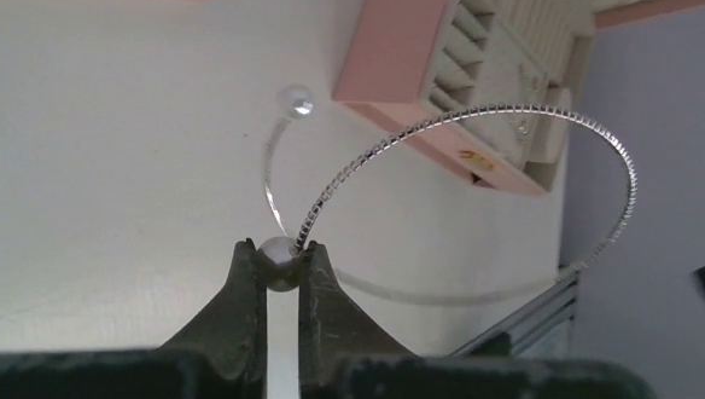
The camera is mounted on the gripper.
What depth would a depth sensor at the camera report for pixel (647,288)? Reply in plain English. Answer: Looking through the camera, pixel (647,288) is about 77.2 centimetres away.
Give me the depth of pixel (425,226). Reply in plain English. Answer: The z-distance from the camera to pixel (425,226) is 52.5 centimetres.
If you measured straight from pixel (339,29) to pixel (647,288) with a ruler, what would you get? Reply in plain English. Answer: The direct distance between pixel (339,29) and pixel (647,288) works out to 61.5 centimetres.
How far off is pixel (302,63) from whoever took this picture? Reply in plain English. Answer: From the viewpoint of this photo, pixel (302,63) is 37.8 centimetres away.
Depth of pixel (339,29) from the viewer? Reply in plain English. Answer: The scene depth at pixel (339,29) is 39.9 centimetres.
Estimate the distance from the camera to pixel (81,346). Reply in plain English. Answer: Pixel (81,346) lies at roughly 29.3 centimetres from the camera.
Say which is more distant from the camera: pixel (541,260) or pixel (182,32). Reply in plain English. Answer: In this photo, of pixel (541,260) and pixel (182,32), the more distant one is pixel (541,260).
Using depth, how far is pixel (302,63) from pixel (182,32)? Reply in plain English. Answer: Pixel (302,63) and pixel (182,32) sit about 9.8 centimetres from each other.
